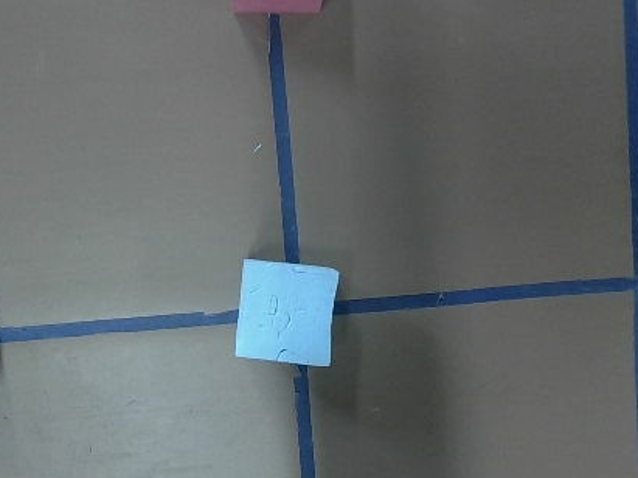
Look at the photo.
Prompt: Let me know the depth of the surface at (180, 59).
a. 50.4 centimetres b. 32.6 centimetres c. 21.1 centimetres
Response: a

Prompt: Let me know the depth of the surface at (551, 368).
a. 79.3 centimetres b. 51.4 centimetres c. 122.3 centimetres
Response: b

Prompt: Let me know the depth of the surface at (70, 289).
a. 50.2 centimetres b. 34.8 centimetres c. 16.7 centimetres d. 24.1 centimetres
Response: a

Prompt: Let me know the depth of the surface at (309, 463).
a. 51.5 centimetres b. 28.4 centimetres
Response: a

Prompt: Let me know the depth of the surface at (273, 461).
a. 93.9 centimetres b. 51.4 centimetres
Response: b

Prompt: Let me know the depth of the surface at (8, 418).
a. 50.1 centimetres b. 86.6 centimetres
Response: a

